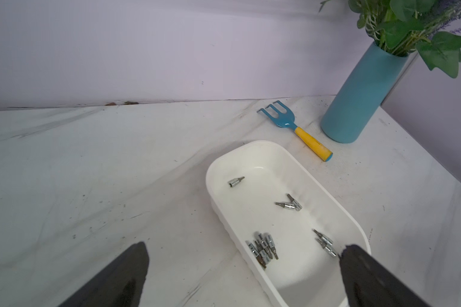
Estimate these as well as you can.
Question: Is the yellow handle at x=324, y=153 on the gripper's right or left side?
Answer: right

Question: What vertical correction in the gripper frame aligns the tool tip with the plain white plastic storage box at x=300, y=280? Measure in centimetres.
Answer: down: 21.7

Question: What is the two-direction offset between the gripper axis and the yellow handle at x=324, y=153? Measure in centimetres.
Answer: right: 17.6, down: 14.2

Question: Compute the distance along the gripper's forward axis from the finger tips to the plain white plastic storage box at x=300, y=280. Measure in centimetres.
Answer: 11.6

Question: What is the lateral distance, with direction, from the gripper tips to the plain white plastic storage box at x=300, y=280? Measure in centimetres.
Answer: right: 7.9

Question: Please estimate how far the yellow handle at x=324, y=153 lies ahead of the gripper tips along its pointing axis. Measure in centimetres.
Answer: 33.5

